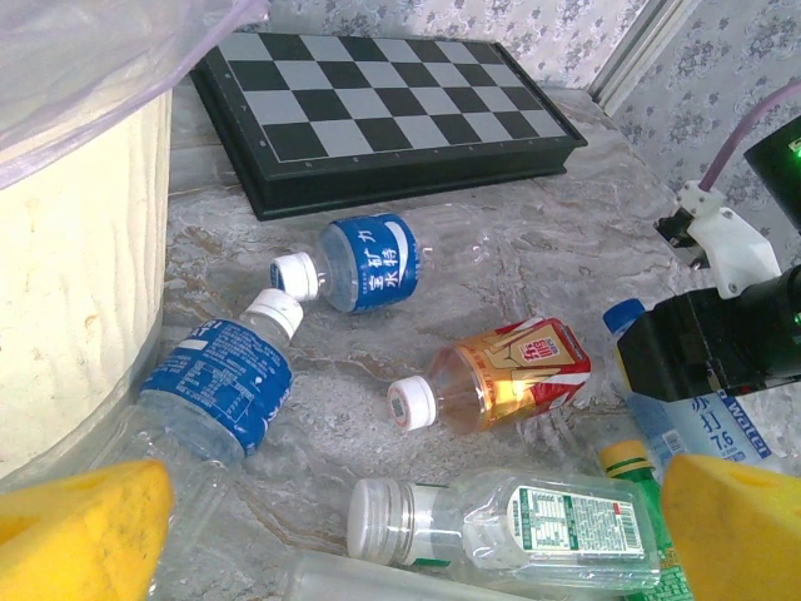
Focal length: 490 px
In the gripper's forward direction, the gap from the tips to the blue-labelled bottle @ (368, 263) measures 22 cm.
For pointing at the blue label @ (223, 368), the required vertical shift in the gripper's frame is down.
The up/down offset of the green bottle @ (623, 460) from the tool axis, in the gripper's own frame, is 16 cm down.
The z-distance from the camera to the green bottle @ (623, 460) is 32 cm.
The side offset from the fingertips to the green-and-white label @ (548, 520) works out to 7 cm right.
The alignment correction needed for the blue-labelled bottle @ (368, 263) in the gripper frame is 3 cm left and 4 cm down.
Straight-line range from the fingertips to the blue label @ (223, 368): 17 cm.
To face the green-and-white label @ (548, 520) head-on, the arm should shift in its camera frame down.
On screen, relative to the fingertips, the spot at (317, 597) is lower.
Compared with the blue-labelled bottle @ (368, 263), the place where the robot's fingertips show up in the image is lower.
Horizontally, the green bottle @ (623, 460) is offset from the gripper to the right.
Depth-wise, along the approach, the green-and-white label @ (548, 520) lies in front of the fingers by 11 cm.
